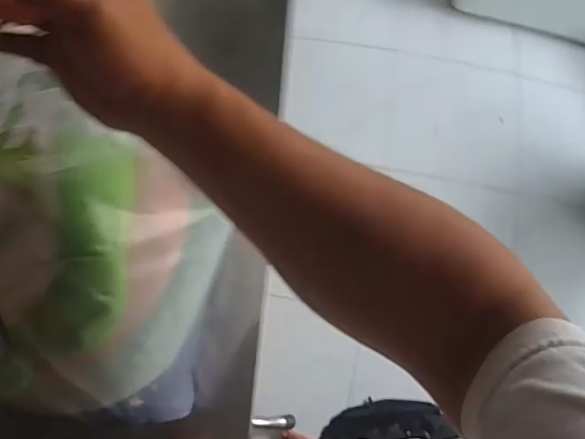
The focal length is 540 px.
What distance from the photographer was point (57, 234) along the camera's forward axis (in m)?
0.354

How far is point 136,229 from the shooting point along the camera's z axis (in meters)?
0.396

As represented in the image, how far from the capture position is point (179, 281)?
447mm

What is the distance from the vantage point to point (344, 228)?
28.9 centimetres

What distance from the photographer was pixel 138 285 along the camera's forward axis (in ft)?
1.325

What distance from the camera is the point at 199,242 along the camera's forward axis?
0.468 m
